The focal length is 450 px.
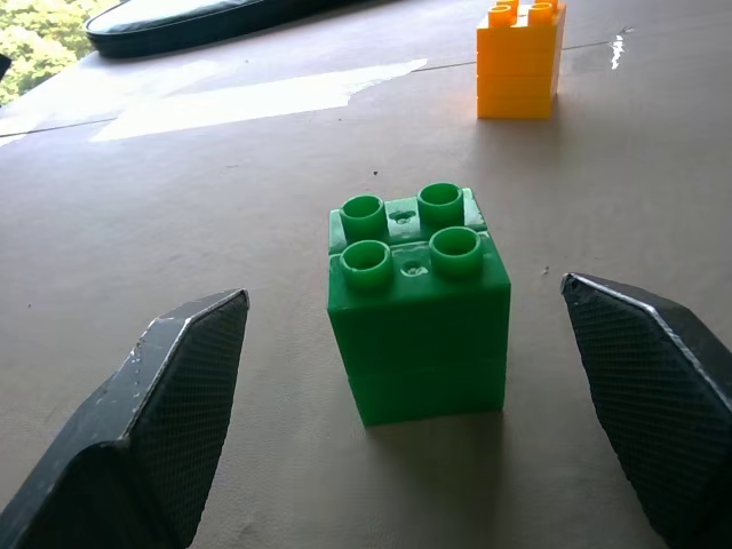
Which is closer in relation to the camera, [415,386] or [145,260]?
[415,386]

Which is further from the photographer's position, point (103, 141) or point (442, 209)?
point (103, 141)

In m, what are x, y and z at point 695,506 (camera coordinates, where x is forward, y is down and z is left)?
(0.061, 0.031, -0.045)

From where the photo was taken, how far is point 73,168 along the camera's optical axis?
0.283m

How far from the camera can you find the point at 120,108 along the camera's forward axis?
1.152ft

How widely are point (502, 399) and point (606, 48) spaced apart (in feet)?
0.833

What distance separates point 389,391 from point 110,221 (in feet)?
0.608

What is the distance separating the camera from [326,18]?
442 mm

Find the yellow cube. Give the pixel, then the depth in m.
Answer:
[520, 58], 0.204 m

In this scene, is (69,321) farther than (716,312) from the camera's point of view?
Yes

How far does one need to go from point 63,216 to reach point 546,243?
0.777ft

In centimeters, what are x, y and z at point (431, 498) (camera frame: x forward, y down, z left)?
(9.6, 4.8, -1.4)

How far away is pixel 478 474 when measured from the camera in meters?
0.098

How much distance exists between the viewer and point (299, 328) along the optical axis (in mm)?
140

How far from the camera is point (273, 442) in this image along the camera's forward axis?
0.112 meters

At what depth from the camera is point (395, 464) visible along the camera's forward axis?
10.3 centimetres

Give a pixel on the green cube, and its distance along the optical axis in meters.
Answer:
[418,307], 0.087 meters

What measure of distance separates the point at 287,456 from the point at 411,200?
0.227 ft

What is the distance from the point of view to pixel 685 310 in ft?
0.231
